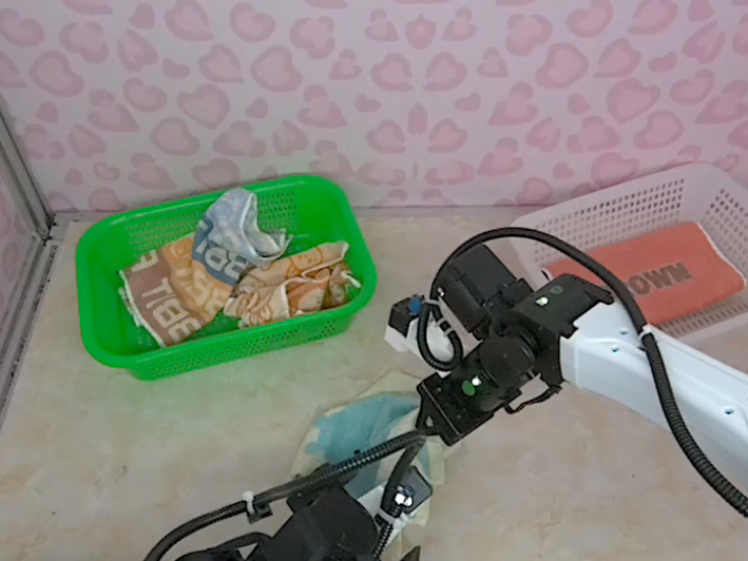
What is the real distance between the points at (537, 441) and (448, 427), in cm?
27.2
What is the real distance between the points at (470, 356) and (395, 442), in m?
0.211
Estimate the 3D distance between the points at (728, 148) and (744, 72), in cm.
13.6
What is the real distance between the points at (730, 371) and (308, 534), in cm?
32.1
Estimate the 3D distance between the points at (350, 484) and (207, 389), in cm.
35.2
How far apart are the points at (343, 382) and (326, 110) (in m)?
0.389
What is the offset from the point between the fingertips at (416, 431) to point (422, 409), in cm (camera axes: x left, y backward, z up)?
-0.1, 10.3, 4.1
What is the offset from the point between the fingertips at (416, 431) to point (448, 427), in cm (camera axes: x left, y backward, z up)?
-2.5, 11.4, 2.6
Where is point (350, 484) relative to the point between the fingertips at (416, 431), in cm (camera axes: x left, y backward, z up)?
6.8, 11.9, -2.7
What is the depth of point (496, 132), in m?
1.151
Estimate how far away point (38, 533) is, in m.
0.916
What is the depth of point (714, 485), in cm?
47.2
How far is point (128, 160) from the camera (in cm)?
119.2
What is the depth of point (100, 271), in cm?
108.6
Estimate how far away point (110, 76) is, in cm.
107.6
